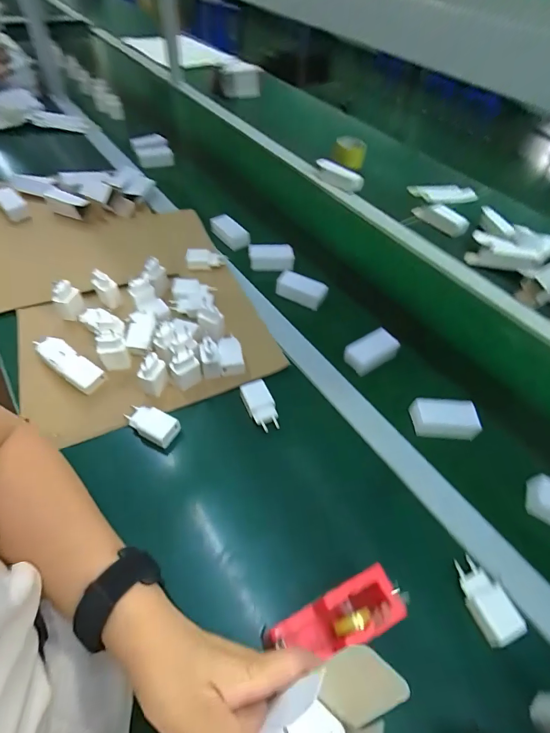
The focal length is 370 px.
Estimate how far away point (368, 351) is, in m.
0.64
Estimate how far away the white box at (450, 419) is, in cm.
58.2
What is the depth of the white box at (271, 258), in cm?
79.8
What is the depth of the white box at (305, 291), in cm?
73.5
